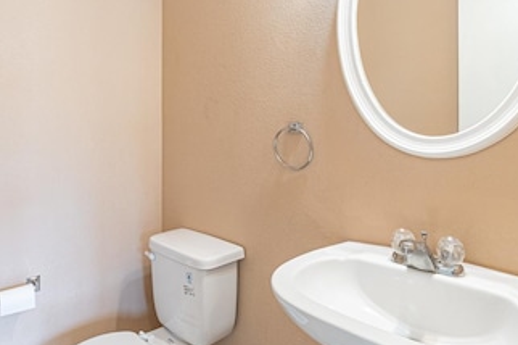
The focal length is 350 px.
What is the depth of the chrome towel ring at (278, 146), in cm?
123.3
